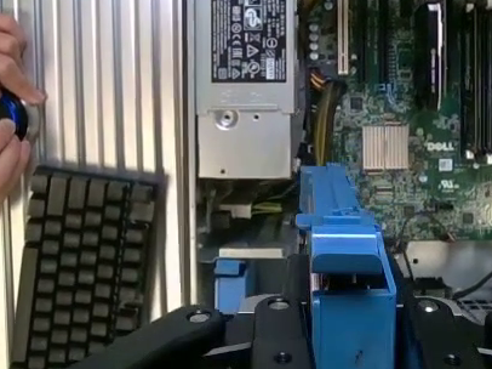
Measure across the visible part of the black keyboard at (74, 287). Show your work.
Actual size ~ 12.1 cm
Opposite edges: (19, 281), (144, 296)
Size in pixels = sqrt((144 - 19)**2 + (296 - 281)**2) = 126 px
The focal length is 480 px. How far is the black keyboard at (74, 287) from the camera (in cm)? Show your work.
Depth = focal length * actual size / size in pixels = 480 * 12.1 / 126 = 46.1 cm
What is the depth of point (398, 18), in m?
0.47
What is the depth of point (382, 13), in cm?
46.1
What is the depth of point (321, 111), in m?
0.39
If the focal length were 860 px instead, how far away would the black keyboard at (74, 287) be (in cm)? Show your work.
Depth = focal length * actual size / size in pixels = 860 * 12.1 / 126 = 82.6 cm
